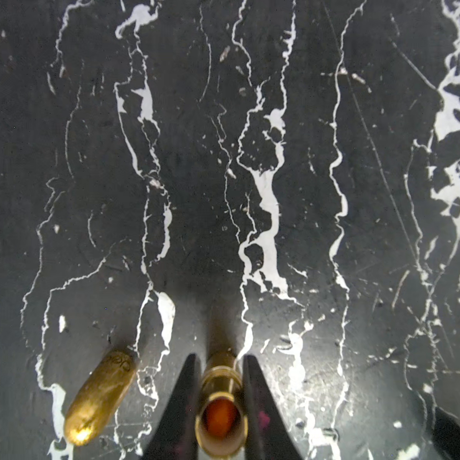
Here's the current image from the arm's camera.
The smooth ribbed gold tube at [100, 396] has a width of 1.8 centimeters.
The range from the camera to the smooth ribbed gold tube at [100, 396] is 10.9 centimeters.
